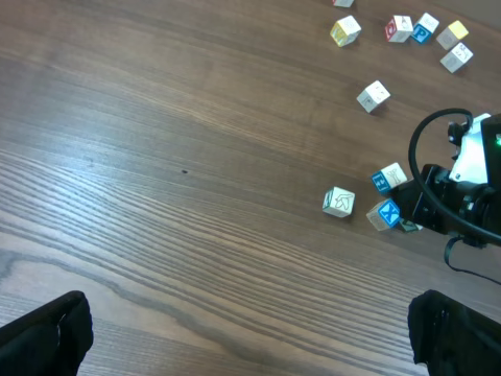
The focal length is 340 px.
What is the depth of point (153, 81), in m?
0.47
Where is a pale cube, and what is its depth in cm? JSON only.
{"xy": [375, 94], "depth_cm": 49.8}
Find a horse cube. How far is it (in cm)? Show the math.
Location: (398, 27)
Edges: (385, 29), (412, 29)
Size in the image = 412 − 385 = 27 px
Physical size ≈ 4.2 cm
Depth = focal length × physical size / size in the image = 340 × 4.2 / 27 = 52.9 cm
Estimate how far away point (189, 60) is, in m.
0.49
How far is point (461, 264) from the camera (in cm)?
48.0
